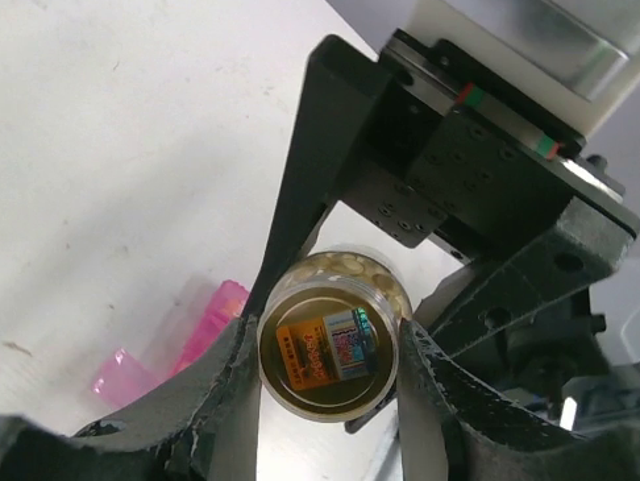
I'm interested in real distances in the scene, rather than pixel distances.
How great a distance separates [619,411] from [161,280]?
52.6 centimetres

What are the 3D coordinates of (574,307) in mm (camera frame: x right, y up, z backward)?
(177, -47, -350)

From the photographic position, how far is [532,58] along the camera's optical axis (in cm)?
9.1

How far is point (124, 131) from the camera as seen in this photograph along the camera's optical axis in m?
0.389

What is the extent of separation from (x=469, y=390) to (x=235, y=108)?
40.6cm

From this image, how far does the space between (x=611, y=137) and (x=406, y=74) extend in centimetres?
54.7

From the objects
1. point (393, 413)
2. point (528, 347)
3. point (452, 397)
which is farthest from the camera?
point (393, 413)

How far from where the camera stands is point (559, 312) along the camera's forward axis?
0.354 metres

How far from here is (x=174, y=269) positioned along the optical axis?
36.3cm

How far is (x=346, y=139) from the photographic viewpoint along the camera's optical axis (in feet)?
0.495

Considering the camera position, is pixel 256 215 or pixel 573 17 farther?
pixel 256 215

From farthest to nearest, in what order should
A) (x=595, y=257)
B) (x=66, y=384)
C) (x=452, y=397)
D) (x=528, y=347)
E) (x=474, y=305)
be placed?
(x=528, y=347) > (x=66, y=384) > (x=474, y=305) > (x=595, y=257) > (x=452, y=397)

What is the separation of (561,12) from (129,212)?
1.072ft

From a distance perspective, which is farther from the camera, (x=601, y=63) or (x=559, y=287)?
(x=559, y=287)

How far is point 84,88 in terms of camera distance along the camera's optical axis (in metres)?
0.388

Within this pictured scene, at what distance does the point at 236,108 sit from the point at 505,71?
0.348 meters

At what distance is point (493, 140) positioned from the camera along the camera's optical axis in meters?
0.138

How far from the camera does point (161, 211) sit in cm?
37.6

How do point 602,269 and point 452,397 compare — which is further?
point 602,269

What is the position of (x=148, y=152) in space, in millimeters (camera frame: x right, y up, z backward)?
(-128, 65, -392)

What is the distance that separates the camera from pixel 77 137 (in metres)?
0.367

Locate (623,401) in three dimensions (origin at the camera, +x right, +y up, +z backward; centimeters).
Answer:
(35.5, -18.8, -58.0)
